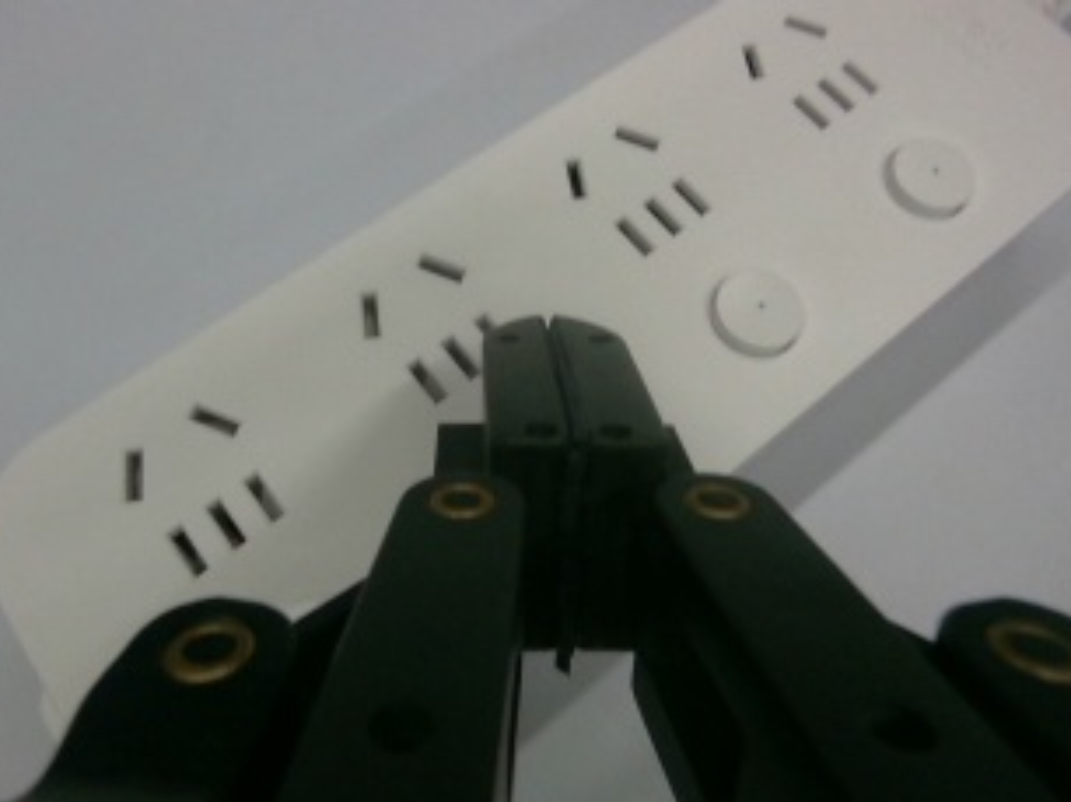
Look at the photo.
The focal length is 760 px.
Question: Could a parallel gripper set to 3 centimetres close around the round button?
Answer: Yes

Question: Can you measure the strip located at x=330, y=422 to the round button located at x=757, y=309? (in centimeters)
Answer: 6.9 centimetres

